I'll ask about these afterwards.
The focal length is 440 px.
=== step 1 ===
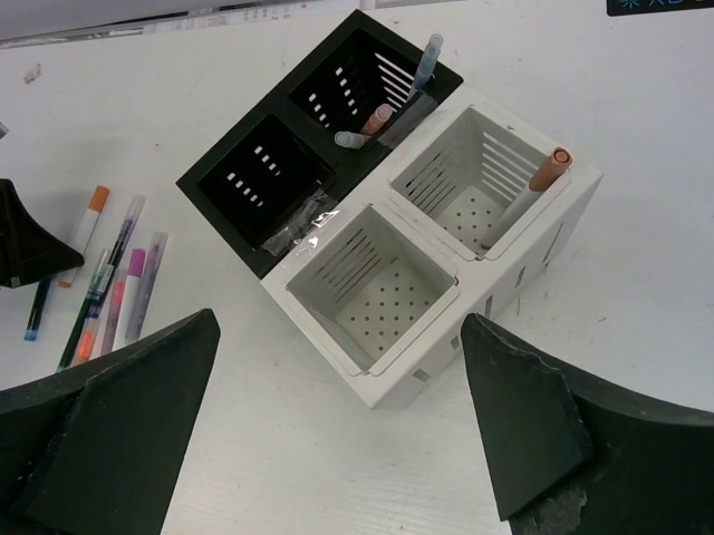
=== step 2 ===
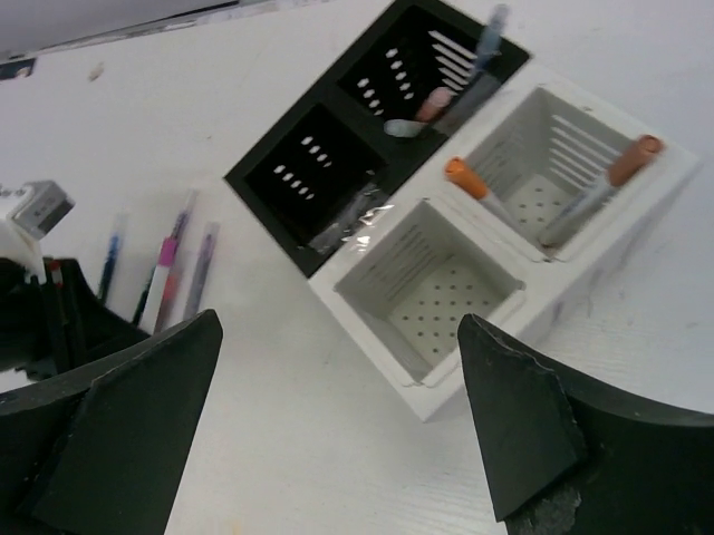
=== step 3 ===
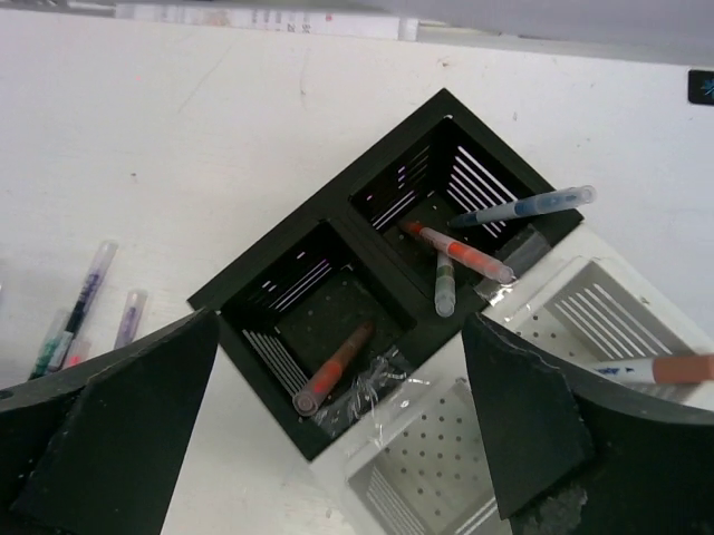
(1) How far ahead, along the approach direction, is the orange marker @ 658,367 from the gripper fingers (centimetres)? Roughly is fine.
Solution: Approximately 2 cm.
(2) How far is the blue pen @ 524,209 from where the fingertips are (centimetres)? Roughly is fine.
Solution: Approximately 13 cm.
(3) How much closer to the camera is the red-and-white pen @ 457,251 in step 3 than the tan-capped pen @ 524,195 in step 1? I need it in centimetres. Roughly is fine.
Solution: 4 cm.
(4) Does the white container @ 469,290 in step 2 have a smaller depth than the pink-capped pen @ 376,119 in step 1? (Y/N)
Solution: N.
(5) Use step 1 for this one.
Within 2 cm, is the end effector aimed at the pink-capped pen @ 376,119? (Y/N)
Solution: N.
